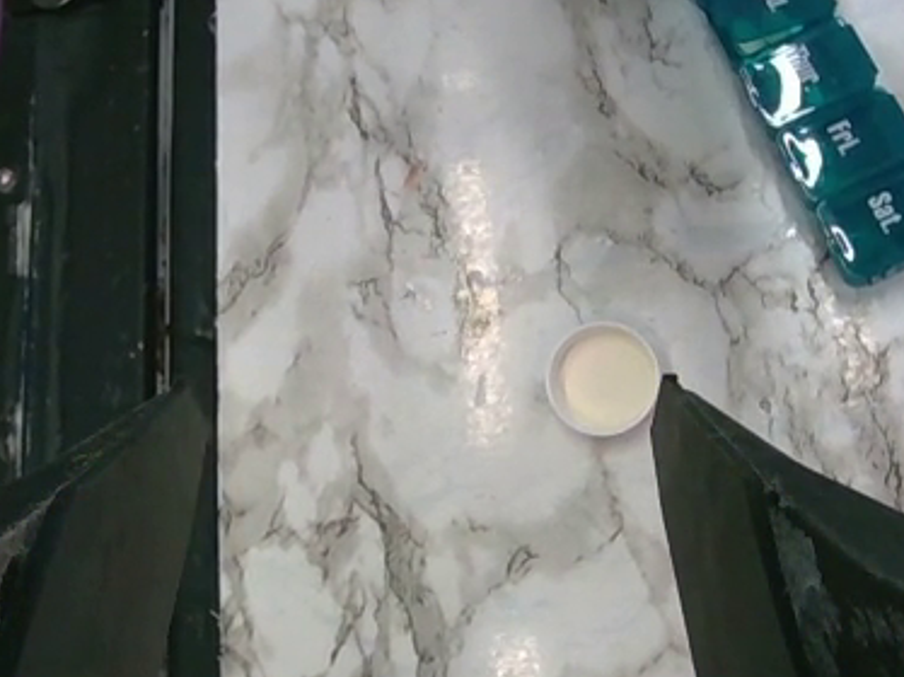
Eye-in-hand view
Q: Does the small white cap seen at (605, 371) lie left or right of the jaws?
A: right
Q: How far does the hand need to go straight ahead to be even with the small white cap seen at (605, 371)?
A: roughly 118 mm
